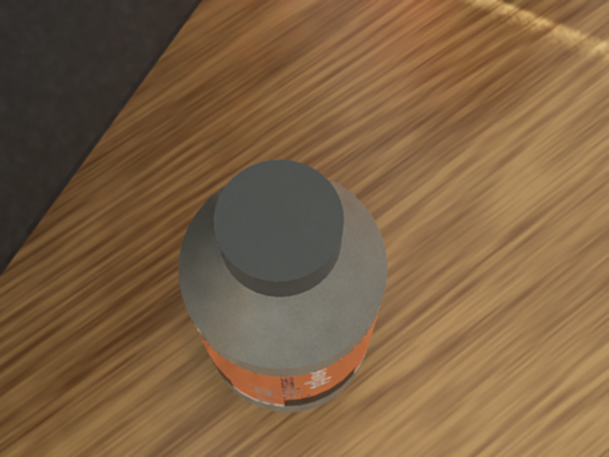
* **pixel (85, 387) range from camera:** 0.302 metres
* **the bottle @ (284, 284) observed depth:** 0.198 metres
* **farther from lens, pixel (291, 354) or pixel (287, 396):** pixel (287, 396)
